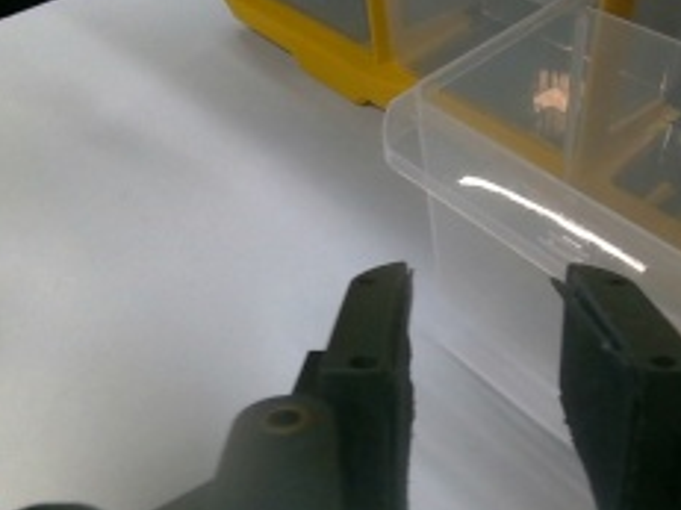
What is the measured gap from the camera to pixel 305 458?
65mm

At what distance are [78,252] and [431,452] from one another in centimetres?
17.7

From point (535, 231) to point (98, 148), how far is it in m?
0.267

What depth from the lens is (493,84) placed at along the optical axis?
6.73 inches

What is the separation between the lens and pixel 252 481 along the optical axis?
0.063 meters

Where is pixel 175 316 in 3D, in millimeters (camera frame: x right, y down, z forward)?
(-62, 24, 255)

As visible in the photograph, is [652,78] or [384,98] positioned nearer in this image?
[652,78]

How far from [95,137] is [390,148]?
238 mm

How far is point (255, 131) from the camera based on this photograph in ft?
1.085

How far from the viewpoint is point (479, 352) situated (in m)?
0.221

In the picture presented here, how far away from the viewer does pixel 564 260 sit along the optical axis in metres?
0.113

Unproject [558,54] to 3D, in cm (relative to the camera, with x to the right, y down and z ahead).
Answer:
(6.5, -6.0, 18.5)

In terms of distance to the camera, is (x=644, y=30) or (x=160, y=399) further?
(x=160, y=399)

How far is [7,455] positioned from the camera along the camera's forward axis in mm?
226

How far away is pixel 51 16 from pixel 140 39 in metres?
0.080

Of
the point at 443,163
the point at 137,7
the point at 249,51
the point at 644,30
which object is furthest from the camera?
the point at 137,7

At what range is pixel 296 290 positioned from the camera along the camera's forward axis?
10.04 inches

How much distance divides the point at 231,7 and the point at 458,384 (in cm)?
27.2

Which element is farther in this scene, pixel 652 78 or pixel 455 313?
pixel 455 313

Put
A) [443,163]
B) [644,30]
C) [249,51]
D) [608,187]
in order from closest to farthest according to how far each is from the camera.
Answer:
1. [443,163]
2. [644,30]
3. [608,187]
4. [249,51]

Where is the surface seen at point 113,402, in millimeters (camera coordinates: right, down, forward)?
(-77, 51, 233)

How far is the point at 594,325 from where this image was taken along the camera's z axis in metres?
0.082
